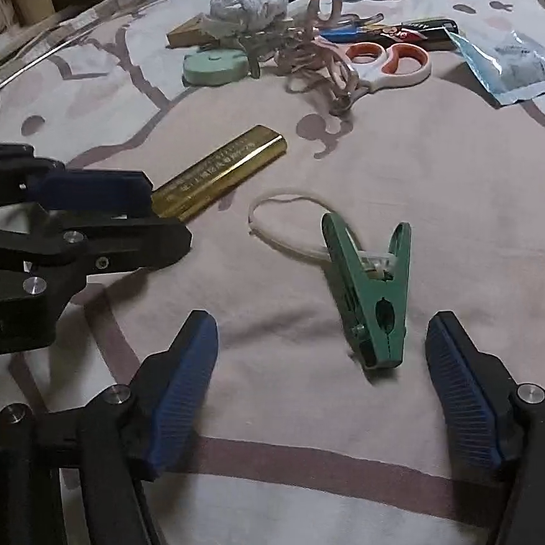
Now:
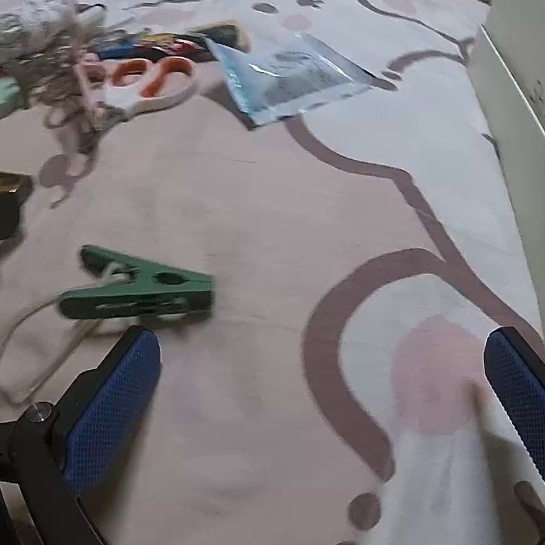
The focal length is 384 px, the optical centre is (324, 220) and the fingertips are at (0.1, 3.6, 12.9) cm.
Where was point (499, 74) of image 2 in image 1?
out of view
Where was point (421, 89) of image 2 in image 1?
out of view
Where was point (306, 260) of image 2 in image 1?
out of view
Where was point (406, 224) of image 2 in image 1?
out of view
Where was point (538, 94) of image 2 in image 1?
out of view
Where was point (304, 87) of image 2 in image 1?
[532, 76]
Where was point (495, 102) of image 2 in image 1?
out of view
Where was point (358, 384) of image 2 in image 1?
out of view
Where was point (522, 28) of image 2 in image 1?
out of view
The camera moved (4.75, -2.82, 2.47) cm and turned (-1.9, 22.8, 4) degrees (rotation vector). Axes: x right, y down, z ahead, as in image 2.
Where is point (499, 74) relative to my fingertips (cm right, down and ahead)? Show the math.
Same point in image 1: out of view, so can't triangulate
Depth ≈ 23.5 cm
Right of the camera ≈ 12.3 cm
Down from the camera ≈ -10.2 cm
Offset = (right, down, depth) - fingertips = (12.3, -10.2, 23.5) - (0.1, 3.6, 12.9) = (12.2, -13.8, 10.6) cm
Between the fingers? no
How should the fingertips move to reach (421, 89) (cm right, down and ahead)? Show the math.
Same point in image 1: out of view, so can't triangulate
Depth ≈ 25.6 cm
Right of the camera ≈ 6.9 cm
Down from the camera ≈ -9.3 cm
Offset = (right, down, depth) - fingertips = (6.9, -9.3, 25.6) - (0.1, 3.6, 12.9) = (6.8, -12.9, 12.7) cm
Between the fingers? no
